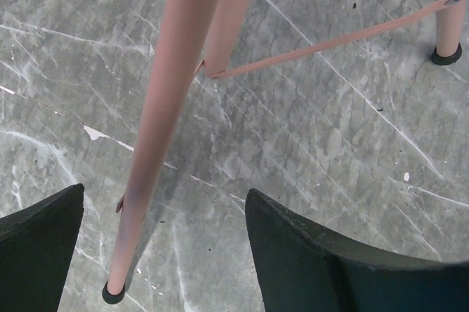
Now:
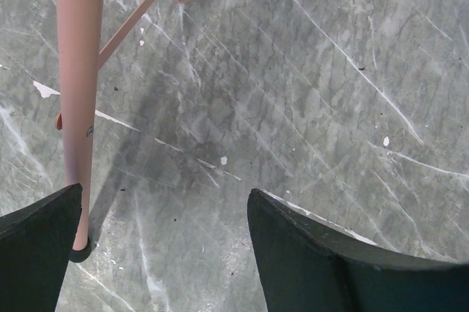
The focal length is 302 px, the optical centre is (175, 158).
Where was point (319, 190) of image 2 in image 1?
[343, 222]
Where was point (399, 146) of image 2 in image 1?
[420, 181]
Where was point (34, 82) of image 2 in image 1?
[84, 126]
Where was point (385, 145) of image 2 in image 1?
[406, 180]
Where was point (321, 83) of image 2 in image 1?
[342, 124]
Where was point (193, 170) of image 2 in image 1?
[226, 204]
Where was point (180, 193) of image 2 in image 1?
[214, 225]
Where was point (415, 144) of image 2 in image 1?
[435, 179]
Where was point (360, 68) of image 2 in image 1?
[379, 109]
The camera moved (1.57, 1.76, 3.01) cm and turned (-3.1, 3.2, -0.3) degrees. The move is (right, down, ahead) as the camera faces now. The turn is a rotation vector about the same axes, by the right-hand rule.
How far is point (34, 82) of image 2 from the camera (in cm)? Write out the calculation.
Same point in image 1: (84, 126)
Lens distortion: small
Corrected for the turn = (84, 126) rotated by (3.1, -3.2, 0.3) degrees = (65, 108)
Disparity in x = 65 - 34 = 31 px
Pixels from centre = 65 - 175 = -110 px
Depth = (focal length * move right - pixels from centre * move ahead) / disparity = (302 * 1.57 - (-110) * 3.01) / 31 = (474.14 - (-331.1)) / 31 = 805.24 / 31 = 26.0 cm
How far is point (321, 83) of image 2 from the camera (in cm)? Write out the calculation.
Same point in image 1: (342, 124)
Lens distortion: small
Corrected for the turn = (342, 124) rotated by (3.1, -3.2, 0.3) degrees = (322, 109)
Disparity in y = 109 - 83 = 26 px
Pixels from centre = 109 - 158 = -49 px
Depth = (focal length * move down - pixels from centre * move ahead) / disparity = (302 * 1.76 - (-49) * 3.01) / 26 = (531.52 - (-147.49)) / 26 = 679.01 / 26 = 26.1 cm
